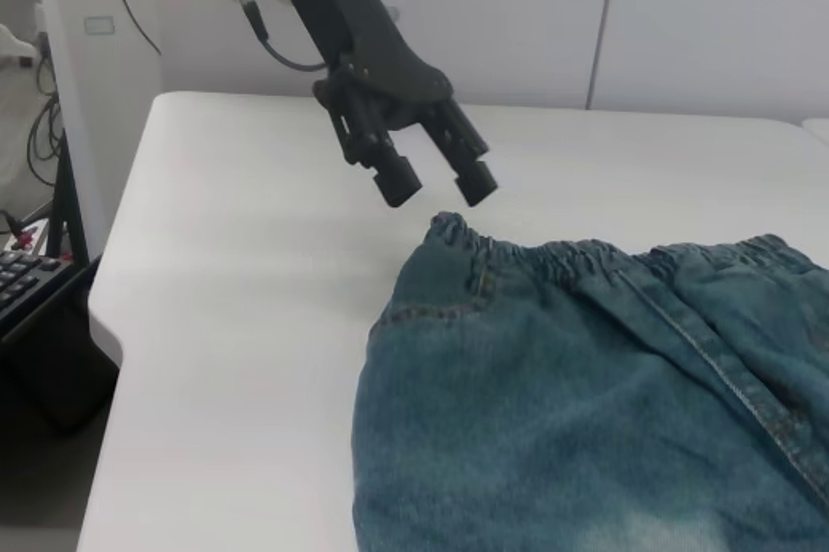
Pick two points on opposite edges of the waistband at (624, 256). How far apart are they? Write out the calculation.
Actual span: about 21.2 cm
Edges: (446, 244), (809, 269)
Span in the image = sqrt((809 - 446)^2 + (269 - 244)^2) = 364 px
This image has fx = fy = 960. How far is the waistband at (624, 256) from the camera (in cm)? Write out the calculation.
Distance = focal length * actual span / span in the image = 960 * 21.2 / 364 = 55.9 cm
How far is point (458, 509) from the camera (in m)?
0.38
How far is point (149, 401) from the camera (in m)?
0.43
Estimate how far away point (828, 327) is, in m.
0.52
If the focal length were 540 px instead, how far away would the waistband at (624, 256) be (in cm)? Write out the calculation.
Distance = focal length * actual span / span in the image = 540 * 21.2 / 364 = 31.5 cm
